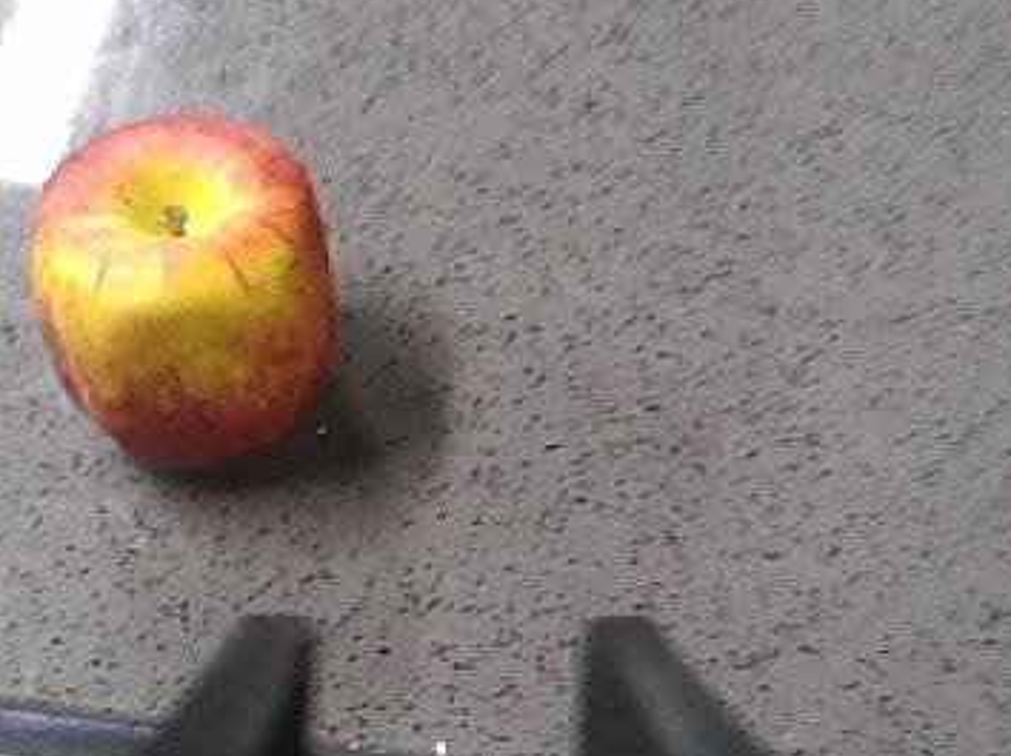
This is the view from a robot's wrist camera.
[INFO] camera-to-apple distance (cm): 29.5
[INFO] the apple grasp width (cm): 6.3
